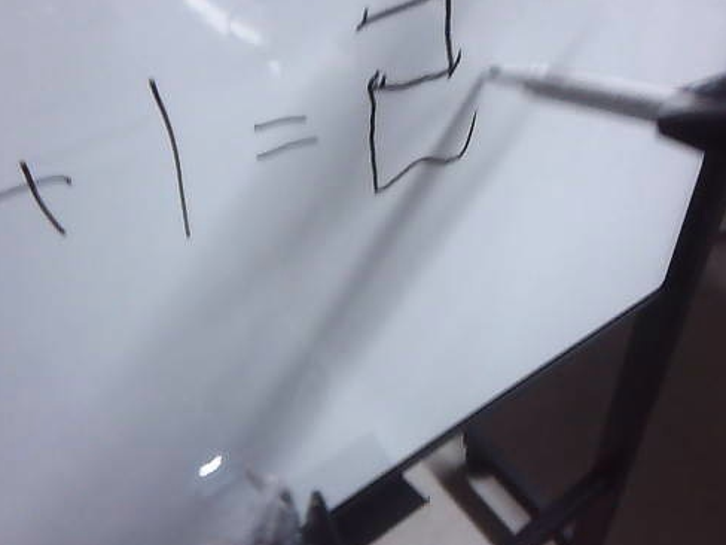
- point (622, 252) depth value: 0.553 m
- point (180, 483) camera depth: 0.377 m
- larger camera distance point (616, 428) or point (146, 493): point (616, 428)
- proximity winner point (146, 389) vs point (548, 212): point (146, 389)
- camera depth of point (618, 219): 0.517 m
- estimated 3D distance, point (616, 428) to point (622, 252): 0.372 m
